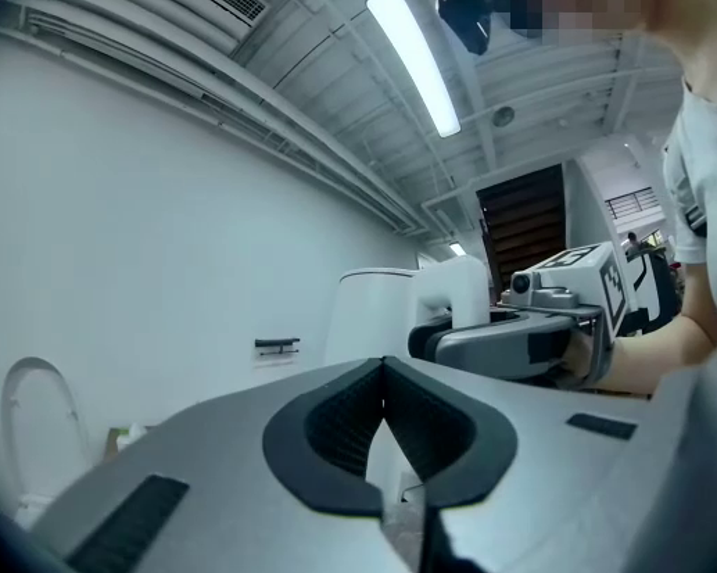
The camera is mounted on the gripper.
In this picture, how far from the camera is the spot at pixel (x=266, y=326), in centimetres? 130.0 cm
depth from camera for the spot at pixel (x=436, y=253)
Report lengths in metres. 4.492 m
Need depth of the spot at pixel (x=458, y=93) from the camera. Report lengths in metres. 1.160 m
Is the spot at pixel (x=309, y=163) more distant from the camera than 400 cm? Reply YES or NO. NO
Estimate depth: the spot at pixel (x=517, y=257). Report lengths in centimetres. 283.8 cm
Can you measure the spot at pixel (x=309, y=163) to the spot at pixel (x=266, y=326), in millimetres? 1437 mm
